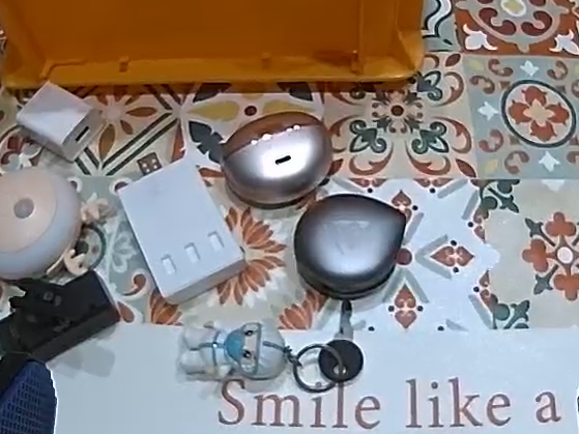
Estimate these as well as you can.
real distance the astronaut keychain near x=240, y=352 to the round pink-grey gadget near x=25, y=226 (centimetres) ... 14.0
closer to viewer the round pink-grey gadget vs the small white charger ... round pink-grey gadget
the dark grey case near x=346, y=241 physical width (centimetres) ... 5.4
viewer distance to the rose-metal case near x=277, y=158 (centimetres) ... 34.6
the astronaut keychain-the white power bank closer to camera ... astronaut keychain
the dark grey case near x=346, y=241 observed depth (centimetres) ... 32.0
